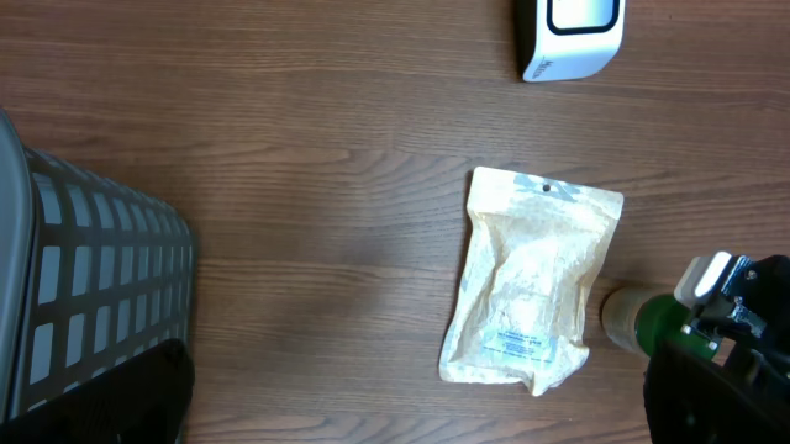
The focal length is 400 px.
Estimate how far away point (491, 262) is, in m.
0.421
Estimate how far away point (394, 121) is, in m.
0.439
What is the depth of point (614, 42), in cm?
39.4
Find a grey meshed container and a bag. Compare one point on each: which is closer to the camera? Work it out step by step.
Grey meshed container: at (96, 252), depth ~ 22.1 cm
Bag: at (544, 220), depth ~ 42.2 cm
Compare the depths: 22.1 < 42.2
Closer: grey meshed container
